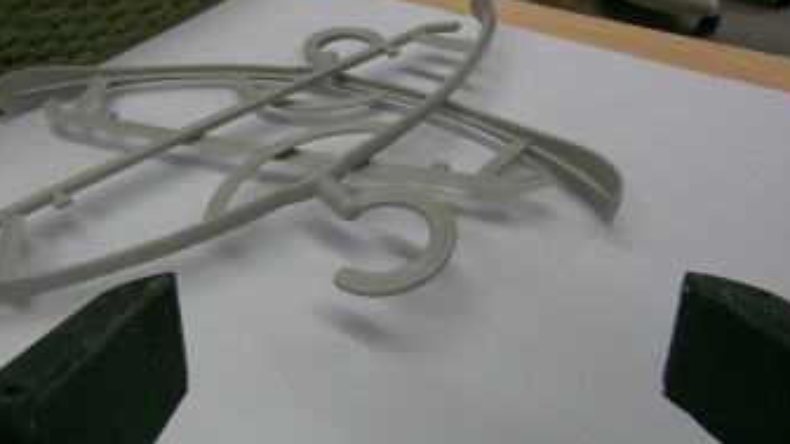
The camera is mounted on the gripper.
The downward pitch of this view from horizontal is 45°.
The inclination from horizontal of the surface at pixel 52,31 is 90°.
